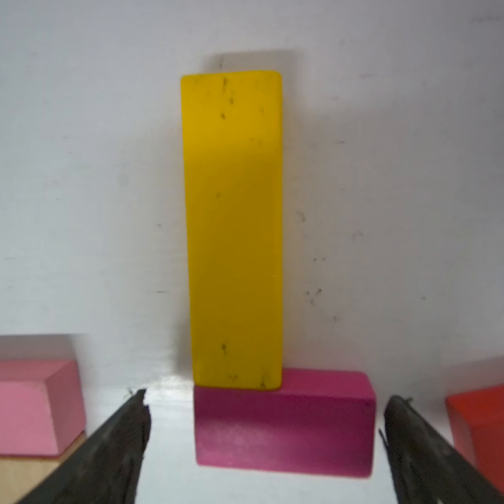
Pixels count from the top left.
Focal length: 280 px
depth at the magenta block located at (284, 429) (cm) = 9.6
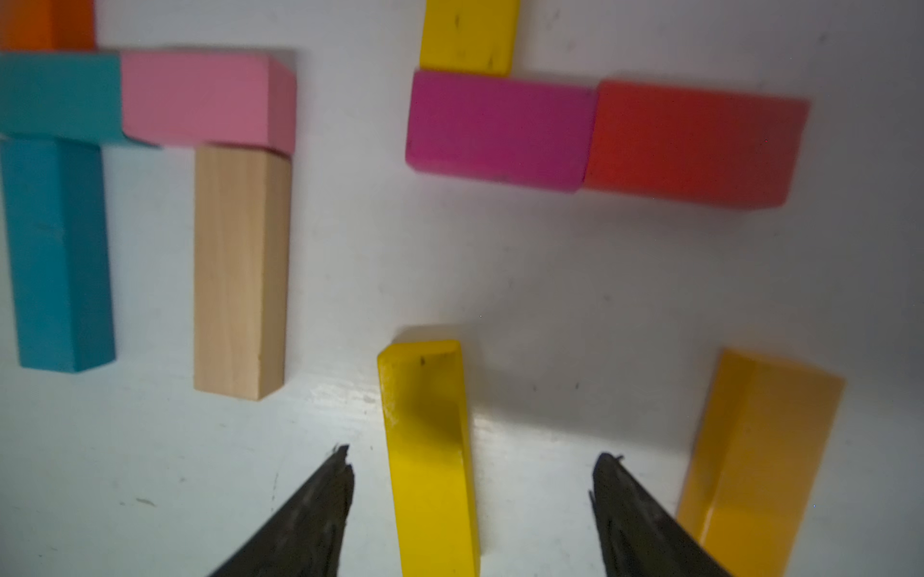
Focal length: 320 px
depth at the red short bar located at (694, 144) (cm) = 9.9
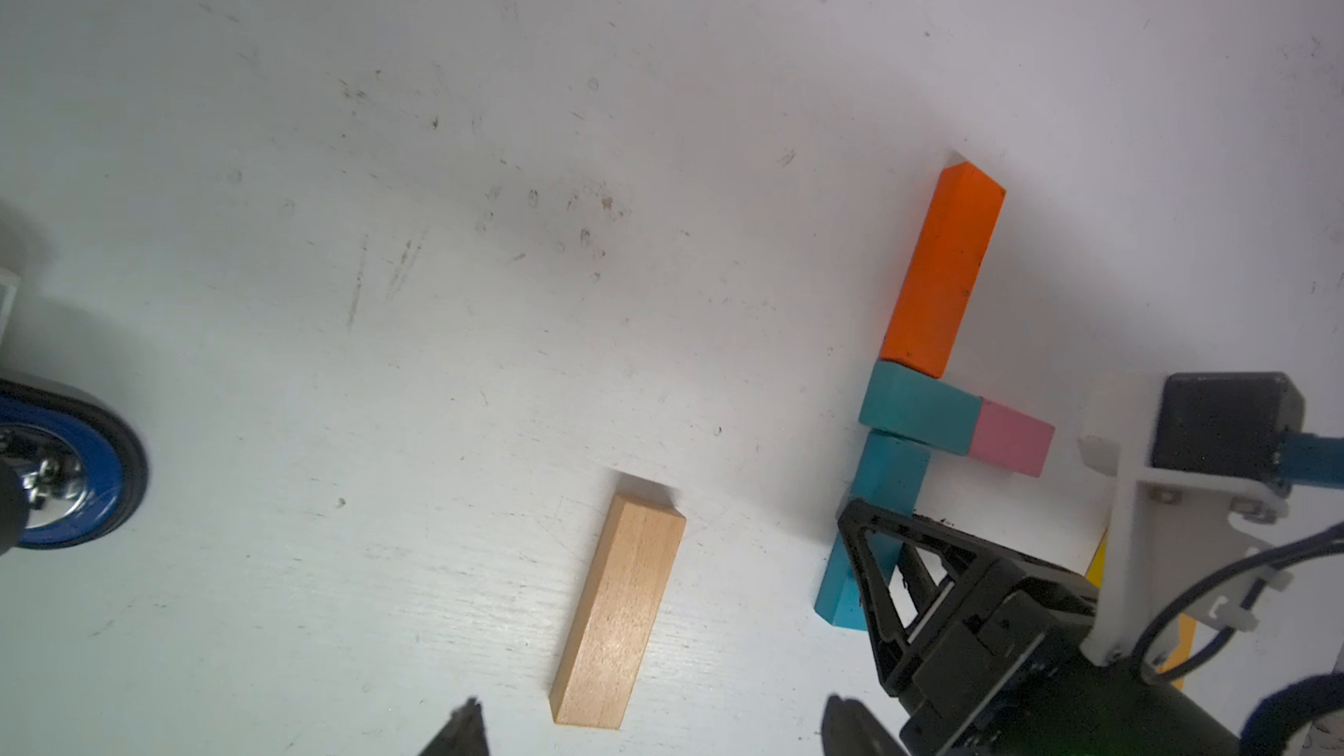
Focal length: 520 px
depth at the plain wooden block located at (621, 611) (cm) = 20.9
